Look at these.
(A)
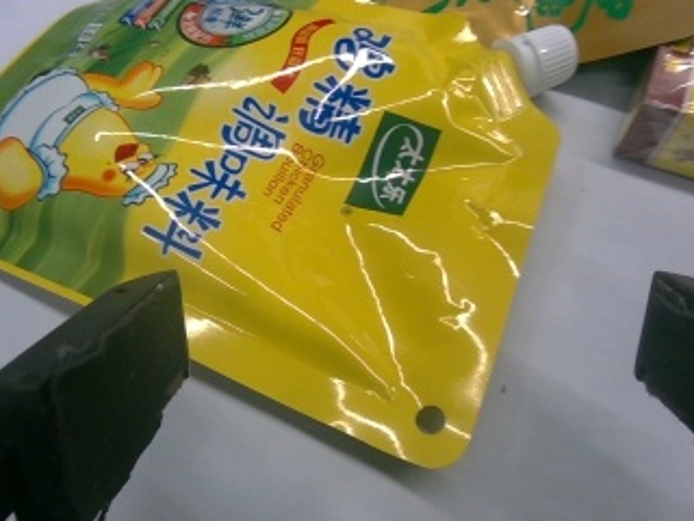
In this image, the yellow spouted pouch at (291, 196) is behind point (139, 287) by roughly 6 centimeters.
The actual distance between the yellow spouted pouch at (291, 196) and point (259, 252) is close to 2 centimeters.
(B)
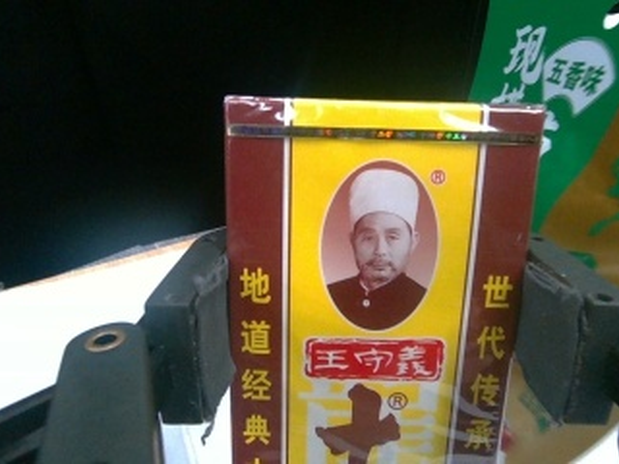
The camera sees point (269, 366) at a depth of 9 centimeters.
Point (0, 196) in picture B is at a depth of 82 centimeters.
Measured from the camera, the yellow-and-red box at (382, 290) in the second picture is 9 centimeters away.
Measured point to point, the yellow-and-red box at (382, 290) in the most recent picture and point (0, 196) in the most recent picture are 95 centimeters apart.
